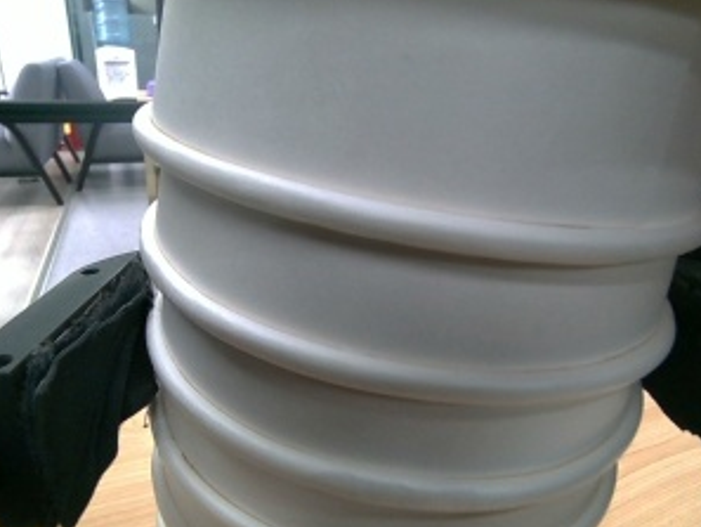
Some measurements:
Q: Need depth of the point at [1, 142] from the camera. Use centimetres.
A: Approximately 266.3 centimetres.
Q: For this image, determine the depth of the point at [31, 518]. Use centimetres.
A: About 6.4 centimetres from the camera.
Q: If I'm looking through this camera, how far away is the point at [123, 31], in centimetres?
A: Maybe 404.1 centimetres.
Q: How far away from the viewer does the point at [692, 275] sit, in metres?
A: It's about 0.085 metres away.
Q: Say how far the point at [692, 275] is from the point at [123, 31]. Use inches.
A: It comes to 187.2 inches.
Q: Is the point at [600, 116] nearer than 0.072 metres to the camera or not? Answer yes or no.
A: yes
